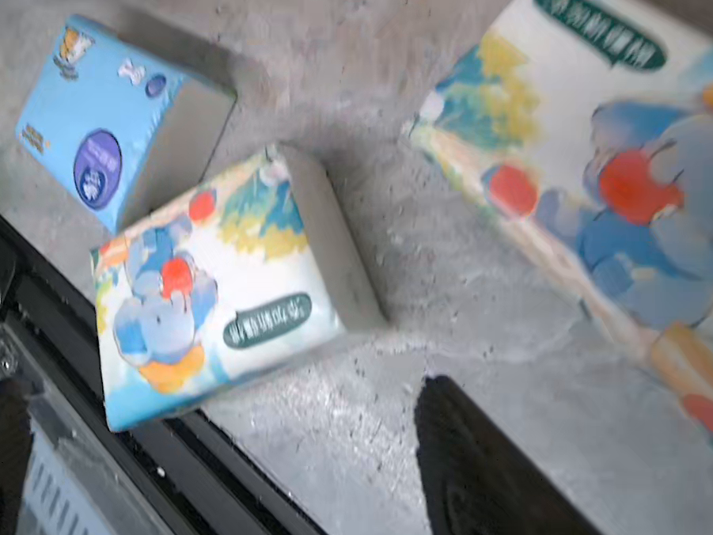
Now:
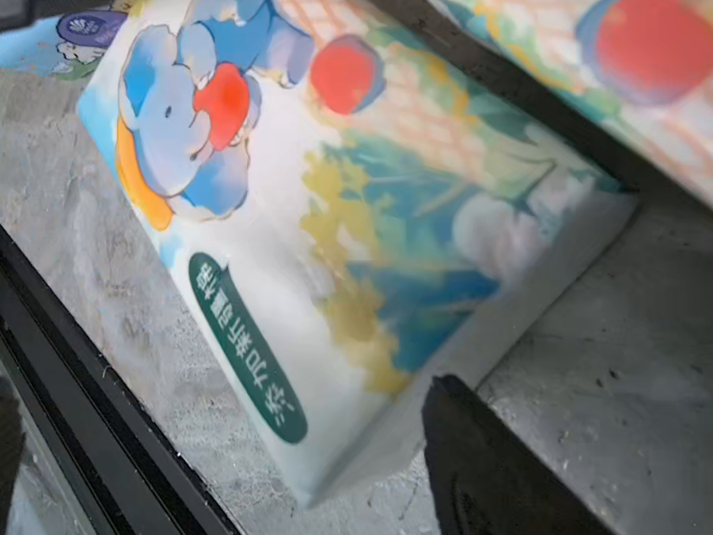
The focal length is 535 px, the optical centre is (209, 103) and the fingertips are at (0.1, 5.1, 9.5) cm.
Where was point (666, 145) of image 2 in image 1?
[516, 236]
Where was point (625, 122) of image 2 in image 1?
[500, 224]
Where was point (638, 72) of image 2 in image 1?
[505, 202]
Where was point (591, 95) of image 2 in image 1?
[487, 209]
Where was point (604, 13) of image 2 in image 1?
[493, 173]
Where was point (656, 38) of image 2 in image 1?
[513, 189]
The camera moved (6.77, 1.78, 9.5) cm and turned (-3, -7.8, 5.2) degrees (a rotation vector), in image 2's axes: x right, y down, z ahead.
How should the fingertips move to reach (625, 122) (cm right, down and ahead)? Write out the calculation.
Match in image 1: (500, 224)
Lens distortion: small, but non-square pixels can throw off triangulation
Depth ~ 8.7 cm
Right of the camera = (x - centre x) * depth / focal length = (625 - 209) * 8.7 / 535 = 6.8 cm
Down from the camera = (y - centre y) * depth / focal length = (122 - 103) * 8.7 / 535 = 0.3 cm
Offset = (right, down, depth) - fingertips = (6.8, 0.3, 8.7) - (0.1, 5.1, 9.5) = (6.7, -4.8, -0.8) cm
Is that point where the fingertips would close? no
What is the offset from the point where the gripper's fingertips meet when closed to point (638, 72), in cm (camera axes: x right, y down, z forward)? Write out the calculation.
Match in image 1: (505, 202)
Lens distortion: small, but non-square pixels can throw off triangulation
Depth ~ 8.6 cm
Right of the camera = (x - centre x) * depth / focal length = (638 - 209) * 8.6 / 535 = 6.9 cm
Down from the camera = (y - centre y) * depth / focal length = (72 - 103) * 8.6 / 535 = -0.5 cm
Offset = (right, down, depth) - fingertips = (6.9, -0.5, 8.6) - (0.1, 5.1, 9.5) = (6.8, -5.6, -0.9) cm
Is that point where the fingertips would close? no
